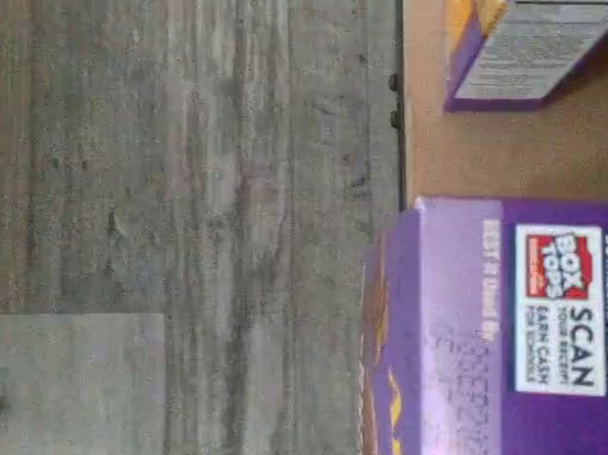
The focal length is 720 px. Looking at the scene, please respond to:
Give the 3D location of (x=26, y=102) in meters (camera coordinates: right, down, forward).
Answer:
(-0.167, -0.075, 0.444)

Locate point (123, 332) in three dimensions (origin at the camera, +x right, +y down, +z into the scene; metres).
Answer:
(-0.106, 0.062, 0.427)

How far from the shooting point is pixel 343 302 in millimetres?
426

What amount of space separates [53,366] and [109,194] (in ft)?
0.346

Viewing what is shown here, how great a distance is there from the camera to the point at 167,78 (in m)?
0.443

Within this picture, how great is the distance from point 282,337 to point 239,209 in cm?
8.1

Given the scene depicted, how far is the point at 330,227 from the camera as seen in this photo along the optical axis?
0.431 meters

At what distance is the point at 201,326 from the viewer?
426mm

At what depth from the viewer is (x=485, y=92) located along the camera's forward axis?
0.333 metres

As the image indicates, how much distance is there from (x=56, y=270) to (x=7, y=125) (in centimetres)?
9.3

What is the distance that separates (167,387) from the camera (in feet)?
1.385

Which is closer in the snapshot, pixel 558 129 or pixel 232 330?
pixel 558 129

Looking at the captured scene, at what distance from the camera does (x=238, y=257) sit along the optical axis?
430 mm

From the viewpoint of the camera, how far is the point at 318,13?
1.461ft

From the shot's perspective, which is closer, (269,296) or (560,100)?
(560,100)

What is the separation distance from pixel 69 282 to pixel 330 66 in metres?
0.202

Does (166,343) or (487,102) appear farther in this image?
(166,343)

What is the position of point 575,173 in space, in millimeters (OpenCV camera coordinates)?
(136, -27, 358)

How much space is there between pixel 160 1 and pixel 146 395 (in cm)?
23.7

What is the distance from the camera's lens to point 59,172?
1.440ft

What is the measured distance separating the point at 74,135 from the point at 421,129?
8.31 inches
